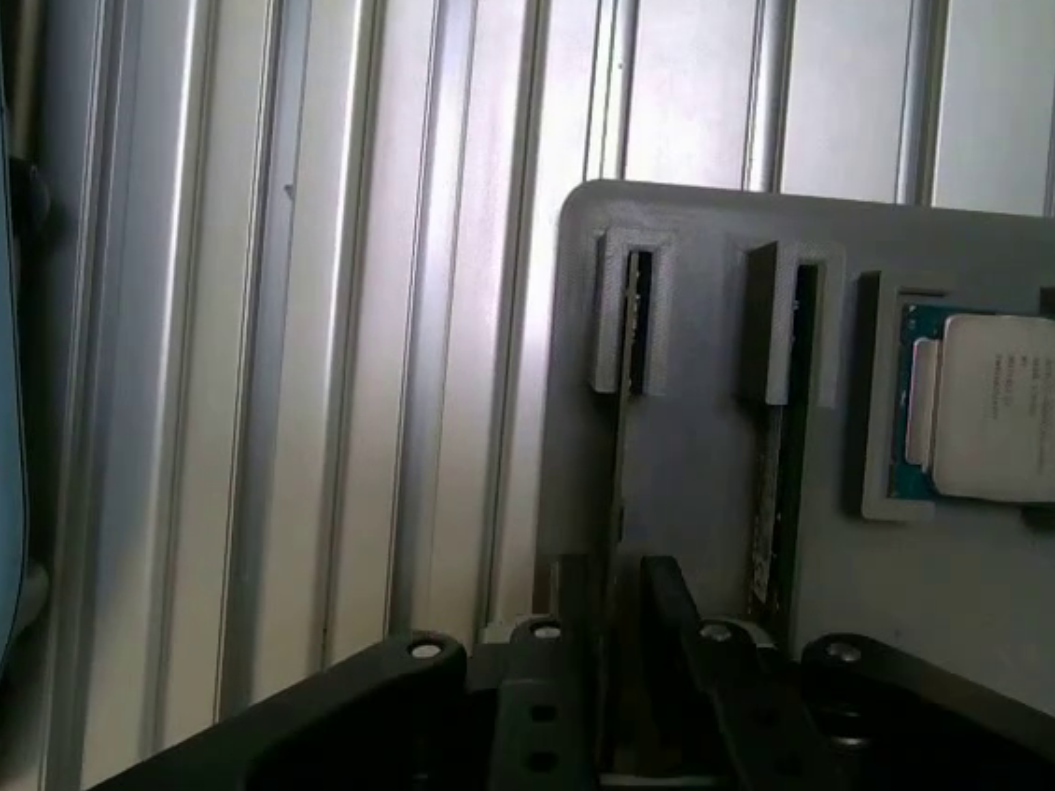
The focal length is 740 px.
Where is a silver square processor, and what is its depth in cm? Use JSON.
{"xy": [1016, 396], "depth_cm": 16.6}
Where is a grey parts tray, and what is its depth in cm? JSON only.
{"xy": [1029, 601], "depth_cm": 18.1}
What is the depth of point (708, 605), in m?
0.176
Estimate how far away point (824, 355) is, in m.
0.154
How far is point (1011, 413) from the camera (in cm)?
16.6
